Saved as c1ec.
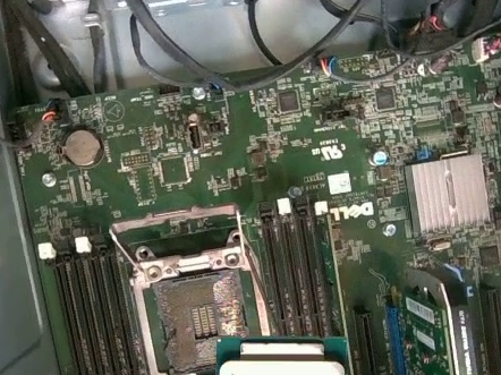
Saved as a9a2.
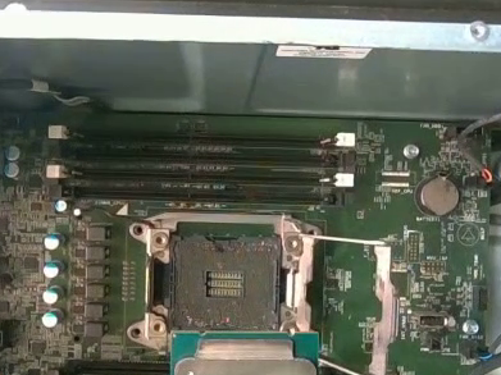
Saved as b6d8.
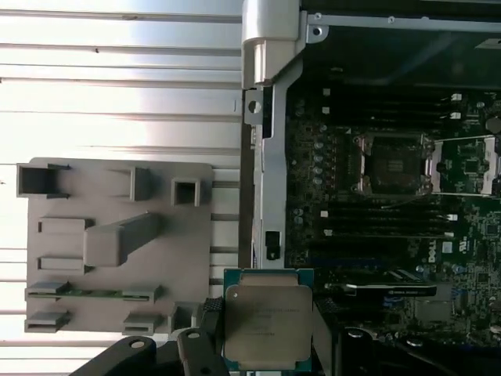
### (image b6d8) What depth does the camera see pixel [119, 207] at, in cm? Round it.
36 centimeters.

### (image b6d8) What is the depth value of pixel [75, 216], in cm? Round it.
36 centimeters.

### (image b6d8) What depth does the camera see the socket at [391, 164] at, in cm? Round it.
36 centimeters.

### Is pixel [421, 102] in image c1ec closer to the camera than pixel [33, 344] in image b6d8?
Yes.

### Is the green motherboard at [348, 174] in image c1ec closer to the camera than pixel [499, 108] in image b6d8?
Yes.

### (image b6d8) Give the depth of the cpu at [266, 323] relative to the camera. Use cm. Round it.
15 centimeters.

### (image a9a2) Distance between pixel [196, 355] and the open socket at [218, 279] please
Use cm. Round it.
13 centimeters.

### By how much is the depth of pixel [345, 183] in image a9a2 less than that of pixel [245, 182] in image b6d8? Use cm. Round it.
9 centimeters.

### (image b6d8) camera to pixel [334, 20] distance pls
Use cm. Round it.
21 centimeters.

